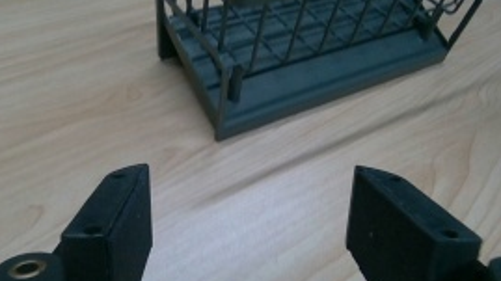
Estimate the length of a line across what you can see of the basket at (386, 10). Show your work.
True size ≈ 24.6 cm
Edges: (159, 44), (453, 44)
Size in pixels = 453 - 159 = 294 px
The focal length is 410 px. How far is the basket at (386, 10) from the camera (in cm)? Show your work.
Depth = focal length * true size / size in pixels = 410 * 24.6 / 294 = 34.3 cm
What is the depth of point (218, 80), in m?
0.27
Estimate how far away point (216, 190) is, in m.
0.24
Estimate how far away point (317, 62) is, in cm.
29.8
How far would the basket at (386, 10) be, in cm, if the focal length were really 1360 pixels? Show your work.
Depth = focal length * true size / size in pixels = 1360 * 24.6 / 294 = 113.8 cm
